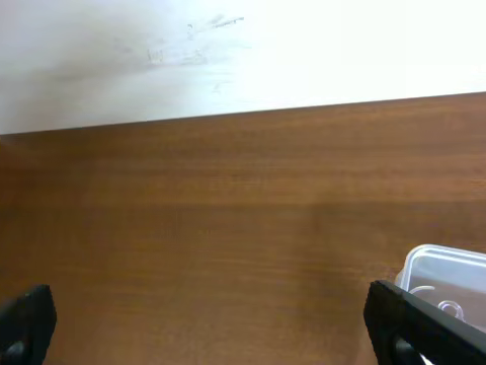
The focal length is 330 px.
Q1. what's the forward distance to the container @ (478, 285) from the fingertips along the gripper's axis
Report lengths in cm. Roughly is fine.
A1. 18

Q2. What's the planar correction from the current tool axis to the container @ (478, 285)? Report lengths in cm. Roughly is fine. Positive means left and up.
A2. (-27, -17)

